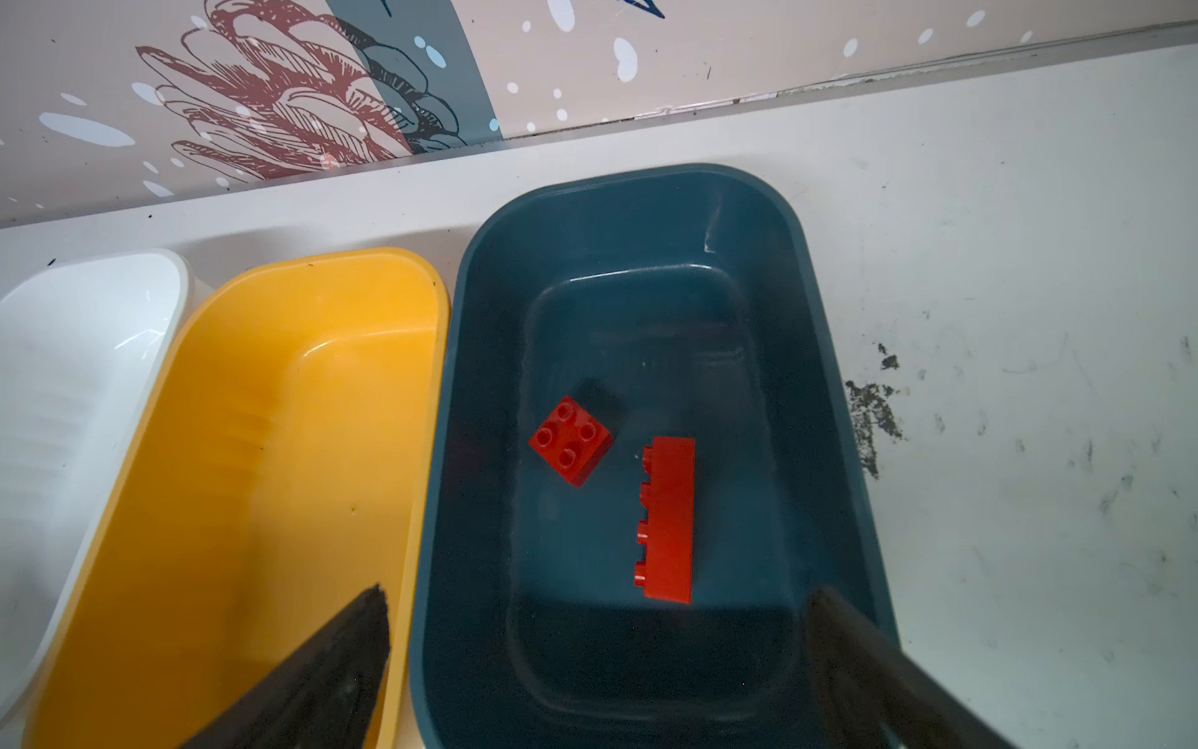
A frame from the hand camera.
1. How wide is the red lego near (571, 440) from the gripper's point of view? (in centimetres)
3.4
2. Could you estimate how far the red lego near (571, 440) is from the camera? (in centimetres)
21.6
